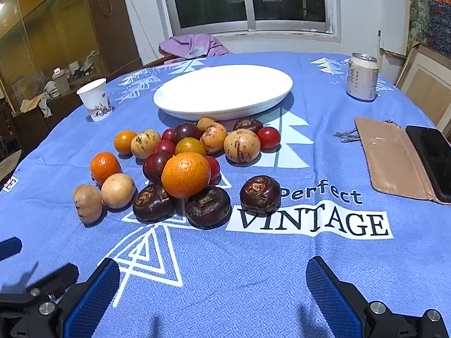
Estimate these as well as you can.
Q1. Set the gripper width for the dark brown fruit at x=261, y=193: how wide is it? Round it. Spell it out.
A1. Four centimetres.

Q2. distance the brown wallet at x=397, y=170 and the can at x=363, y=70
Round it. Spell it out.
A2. Twenty-three centimetres.

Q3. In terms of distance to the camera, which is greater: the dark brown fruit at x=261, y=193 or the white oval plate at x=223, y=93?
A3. The white oval plate.

